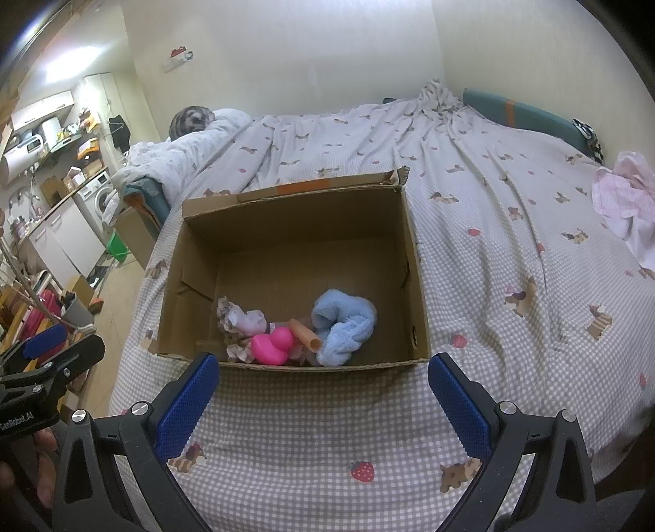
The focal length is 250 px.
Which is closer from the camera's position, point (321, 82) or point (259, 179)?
point (259, 179)

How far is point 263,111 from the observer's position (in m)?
1.382

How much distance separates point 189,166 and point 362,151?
1.920 feet

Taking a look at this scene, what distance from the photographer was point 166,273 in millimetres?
470

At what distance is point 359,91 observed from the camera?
1.315m

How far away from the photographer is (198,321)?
0.317 m

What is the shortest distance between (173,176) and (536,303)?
2.782 ft

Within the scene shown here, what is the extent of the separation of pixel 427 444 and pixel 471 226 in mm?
353

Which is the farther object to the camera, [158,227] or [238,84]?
[238,84]

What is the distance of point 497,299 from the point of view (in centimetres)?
27.7

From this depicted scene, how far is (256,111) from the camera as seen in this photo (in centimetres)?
137.6

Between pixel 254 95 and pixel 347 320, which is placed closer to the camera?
pixel 347 320

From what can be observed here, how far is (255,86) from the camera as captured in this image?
1.238 meters

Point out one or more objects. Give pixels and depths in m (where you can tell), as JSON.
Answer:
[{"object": "pink toy", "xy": [272, 345], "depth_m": 0.276}, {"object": "blue plush", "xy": [344, 327], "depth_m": 0.252}, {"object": "pink cloth", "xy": [627, 197]}, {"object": "orange tube", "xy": [304, 333], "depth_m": 0.262}, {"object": "open cardboard box", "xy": [295, 229], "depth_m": 0.332}]

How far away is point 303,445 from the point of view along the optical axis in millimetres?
220

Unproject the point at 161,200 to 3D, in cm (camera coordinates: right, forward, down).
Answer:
(-45.0, 55.6, -22.8)

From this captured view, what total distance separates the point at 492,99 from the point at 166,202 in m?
1.514

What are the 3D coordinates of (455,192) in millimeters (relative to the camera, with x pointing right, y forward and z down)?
(285, 474, -199)
